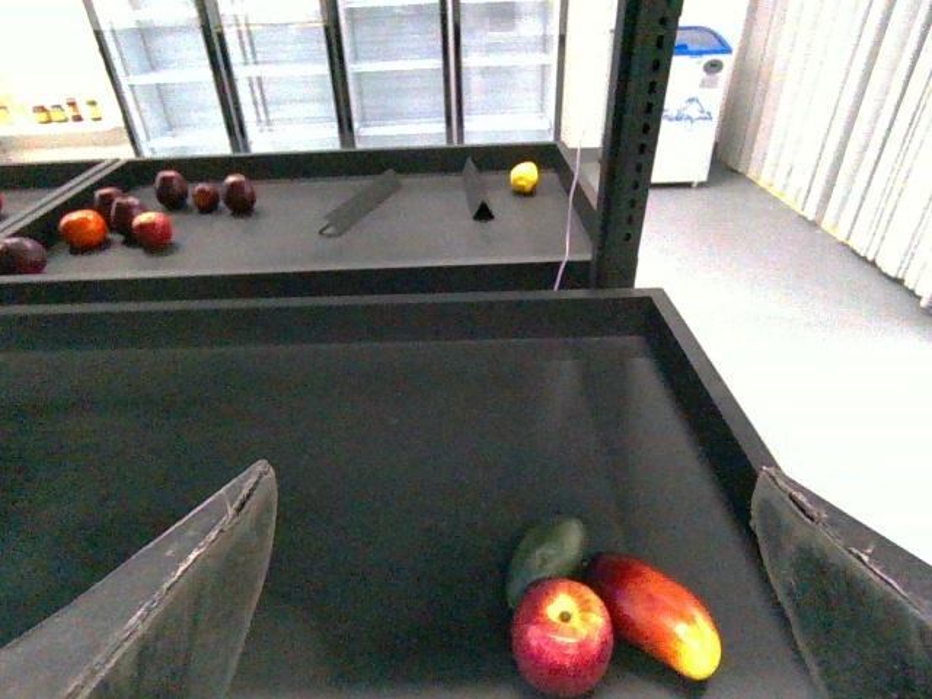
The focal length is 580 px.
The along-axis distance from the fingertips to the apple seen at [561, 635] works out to 0.193 m.
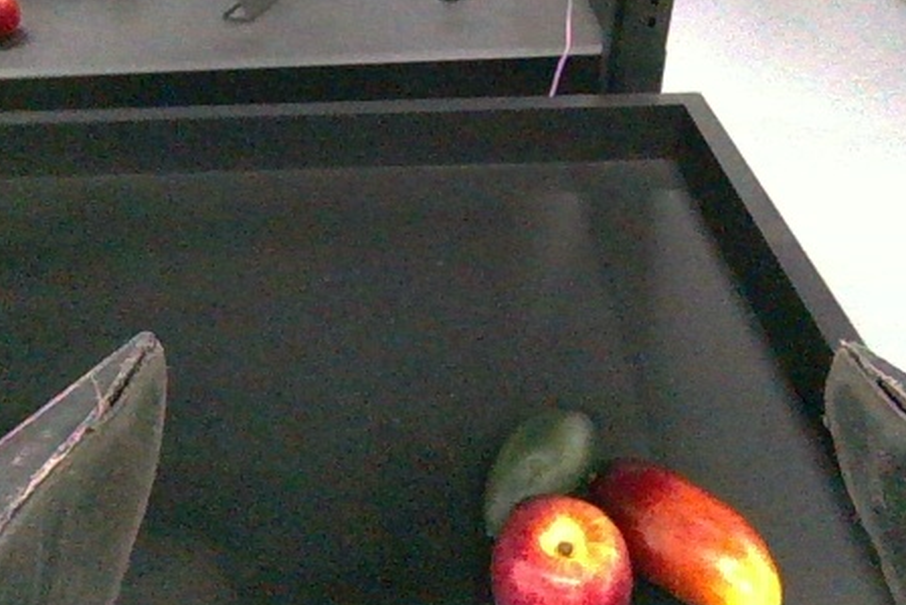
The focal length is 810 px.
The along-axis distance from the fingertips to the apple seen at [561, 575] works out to 0.193 m.
